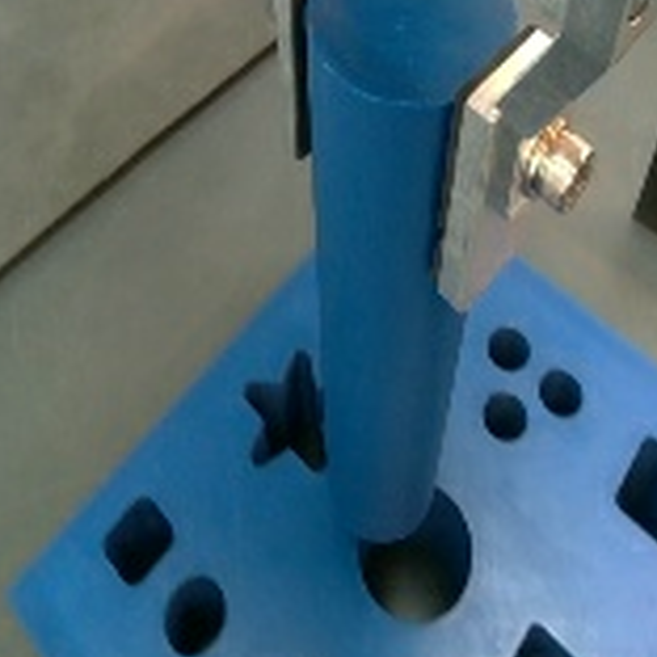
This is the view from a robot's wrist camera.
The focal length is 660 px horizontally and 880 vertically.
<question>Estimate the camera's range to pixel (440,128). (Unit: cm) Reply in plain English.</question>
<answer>From where the picture was taken, pixel (440,128) is about 12.0 centimetres away.</answer>
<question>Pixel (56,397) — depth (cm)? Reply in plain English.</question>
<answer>Looking through the camera, pixel (56,397) is about 35.0 centimetres away.</answer>
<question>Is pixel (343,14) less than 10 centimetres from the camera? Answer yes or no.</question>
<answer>No</answer>
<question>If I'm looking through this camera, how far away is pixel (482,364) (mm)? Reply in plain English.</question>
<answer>The estimated depth of pixel (482,364) from the camera is 288 millimetres.</answer>
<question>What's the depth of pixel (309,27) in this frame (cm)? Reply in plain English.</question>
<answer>From where the picture was taken, pixel (309,27) is about 12.7 centimetres away.</answer>
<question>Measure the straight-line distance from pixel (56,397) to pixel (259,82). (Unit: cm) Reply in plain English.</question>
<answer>The vector from pixel (56,397) to pixel (259,82) has a length of 21.5 centimetres.</answer>
